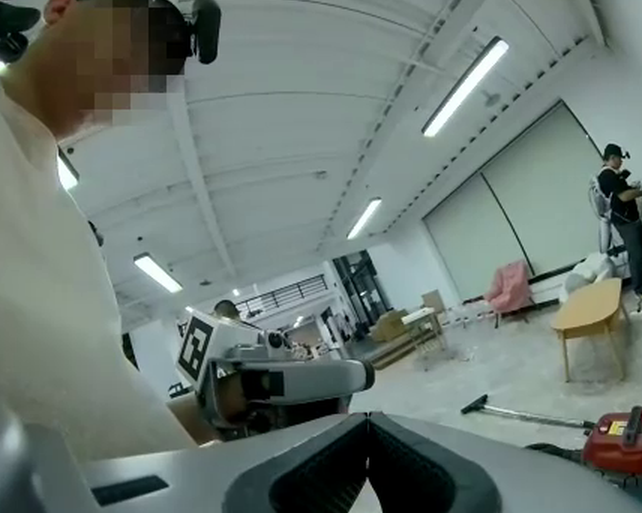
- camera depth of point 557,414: 2.2 feet
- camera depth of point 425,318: 9.8 feet
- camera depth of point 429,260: 15.3 feet
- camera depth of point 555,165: 7.1 feet
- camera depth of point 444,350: 10.1 feet
